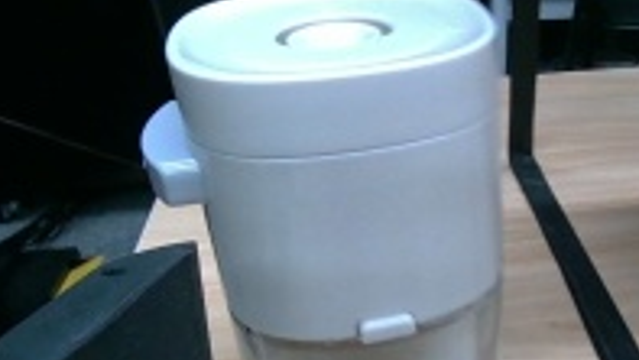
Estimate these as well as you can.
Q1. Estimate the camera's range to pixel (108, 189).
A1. 1.49 metres.

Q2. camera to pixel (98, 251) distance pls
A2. 1.38 metres.

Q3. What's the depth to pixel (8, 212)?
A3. 1.37 metres.

